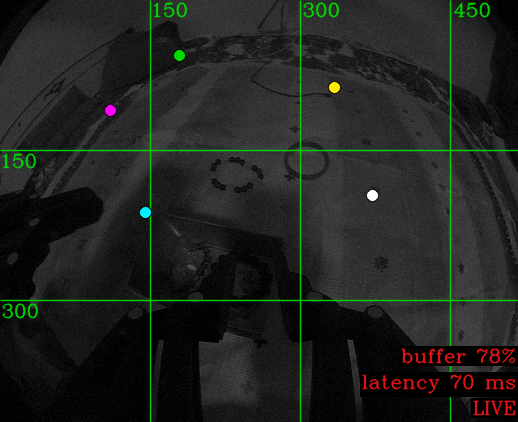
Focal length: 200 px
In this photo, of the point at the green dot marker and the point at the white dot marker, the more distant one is the point at the green dot marker.
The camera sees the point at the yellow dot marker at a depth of 44.5 cm.
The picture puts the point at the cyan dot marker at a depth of 26.5 cm.
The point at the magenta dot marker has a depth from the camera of 47.2 cm.
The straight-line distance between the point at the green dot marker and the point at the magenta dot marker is 36.7 cm.
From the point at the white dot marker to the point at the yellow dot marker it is 36.3 cm.
